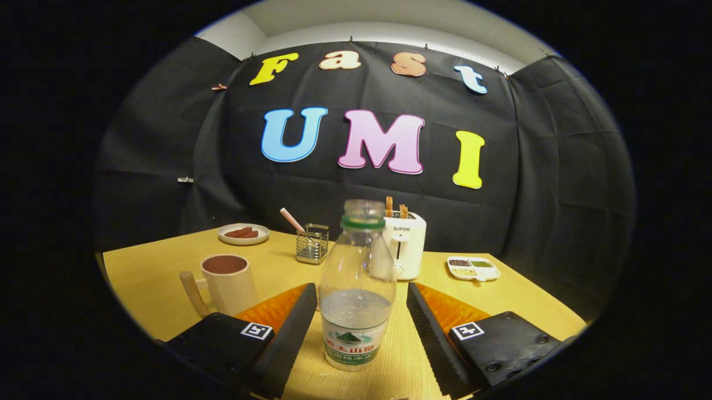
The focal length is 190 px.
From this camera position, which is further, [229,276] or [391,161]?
[391,161]

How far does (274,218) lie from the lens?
2.557ft

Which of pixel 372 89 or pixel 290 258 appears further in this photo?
pixel 372 89

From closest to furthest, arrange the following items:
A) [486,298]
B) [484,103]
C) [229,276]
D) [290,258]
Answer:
[229,276] → [486,298] → [290,258] → [484,103]

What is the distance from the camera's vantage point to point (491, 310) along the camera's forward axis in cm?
22.4

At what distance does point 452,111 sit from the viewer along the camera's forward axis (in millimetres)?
703

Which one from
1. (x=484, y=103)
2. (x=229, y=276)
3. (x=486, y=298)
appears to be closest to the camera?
(x=229, y=276)

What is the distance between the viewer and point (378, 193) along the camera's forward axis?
2.386 ft

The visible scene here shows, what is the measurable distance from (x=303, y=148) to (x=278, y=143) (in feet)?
0.434

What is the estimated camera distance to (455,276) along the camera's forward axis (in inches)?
14.66

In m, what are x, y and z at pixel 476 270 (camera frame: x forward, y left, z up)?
(0.386, -0.313, -0.210)

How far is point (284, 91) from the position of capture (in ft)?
2.518

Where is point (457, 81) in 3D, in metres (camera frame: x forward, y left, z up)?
(0.697, -0.523, 0.741)

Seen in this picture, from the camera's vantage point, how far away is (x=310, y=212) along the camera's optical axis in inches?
29.74

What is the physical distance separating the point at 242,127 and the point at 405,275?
1028 mm

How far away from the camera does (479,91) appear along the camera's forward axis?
68.5cm

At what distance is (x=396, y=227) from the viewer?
1.224 feet

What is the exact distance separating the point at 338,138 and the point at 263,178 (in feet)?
1.272

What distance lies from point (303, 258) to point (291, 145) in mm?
565

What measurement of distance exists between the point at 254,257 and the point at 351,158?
0.537 meters

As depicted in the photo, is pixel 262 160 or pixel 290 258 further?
pixel 262 160

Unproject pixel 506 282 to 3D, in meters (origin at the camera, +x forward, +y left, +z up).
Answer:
(0.318, -0.384, -0.237)

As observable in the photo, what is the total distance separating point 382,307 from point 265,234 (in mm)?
602
